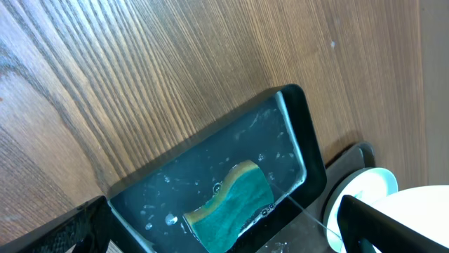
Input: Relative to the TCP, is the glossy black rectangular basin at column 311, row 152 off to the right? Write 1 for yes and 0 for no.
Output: 1
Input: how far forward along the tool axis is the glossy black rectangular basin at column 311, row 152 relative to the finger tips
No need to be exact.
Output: around 8 in
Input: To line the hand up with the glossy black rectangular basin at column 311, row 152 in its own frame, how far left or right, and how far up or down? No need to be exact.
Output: 5 in right / 4 in down
